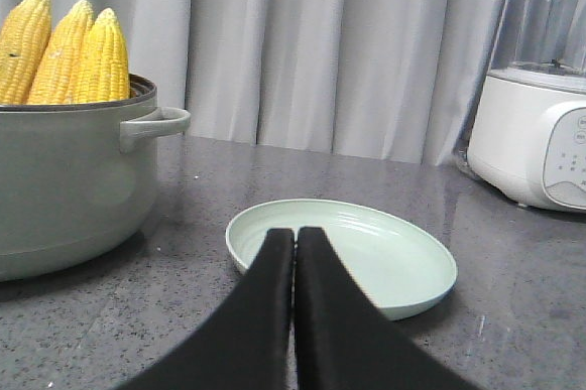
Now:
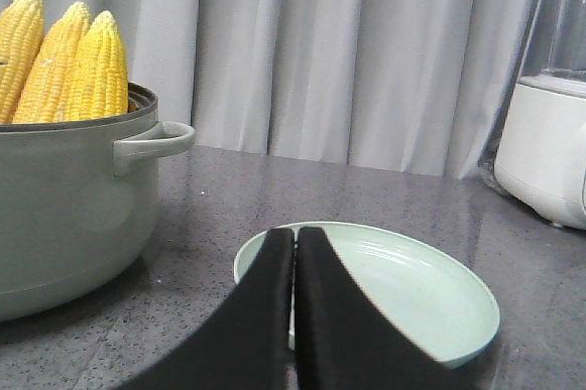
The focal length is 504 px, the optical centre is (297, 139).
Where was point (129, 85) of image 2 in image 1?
[130, 75]
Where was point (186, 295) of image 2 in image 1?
[183, 260]
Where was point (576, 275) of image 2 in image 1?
[534, 247]
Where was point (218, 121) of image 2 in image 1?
[210, 113]
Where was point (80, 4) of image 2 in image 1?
[83, 2]
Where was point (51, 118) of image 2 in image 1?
[61, 104]
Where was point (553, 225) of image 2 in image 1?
[518, 205]
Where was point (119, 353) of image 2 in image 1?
[126, 304]
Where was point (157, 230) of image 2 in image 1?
[155, 208]
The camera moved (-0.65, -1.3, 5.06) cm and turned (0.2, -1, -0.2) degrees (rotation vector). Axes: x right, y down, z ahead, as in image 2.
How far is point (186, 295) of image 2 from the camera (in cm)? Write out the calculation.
In image 1: (183, 260)
Lens distortion: small
Corrected for the turn = (183, 260) rotated by (-0.2, 1, 0.2) degrees = (192, 261)
Disparity in y = 261 - 295 = -34 px
Pixels from centre = 261 - 139 = 122 px
Depth = (focal length * move down - pixels from centre * move ahead) / disparity = (504 * (-1.3) - 122 * 5.06) / (-34) = (-655.2 - 617.32) / (-34) = -1272.52 / (-34) = 37.4 cm
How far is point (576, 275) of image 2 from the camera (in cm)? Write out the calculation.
In image 1: (534, 247)
Lens distortion: small
Corrected for the turn = (534, 247) rotated by (-0.2, 1, 0.2) degrees = (545, 251)
Disparity in x = 545 - 576 = -31 px
Pixels from centre = 545 - 297 = 248 px
Depth = (focal length * move right - pixels from centre * move ahead) / disparity = (504 * (-0.65) - 248 * 5.06) / (-31) = (-327.6 - 1254.88) / (-31) = -1582.48 / (-31) = 51.0 cm
